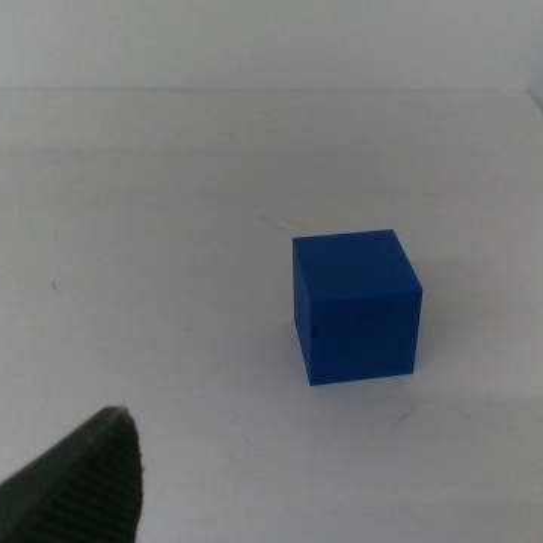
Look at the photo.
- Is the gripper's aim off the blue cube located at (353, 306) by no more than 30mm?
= nope
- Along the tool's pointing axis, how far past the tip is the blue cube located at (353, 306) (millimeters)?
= 165
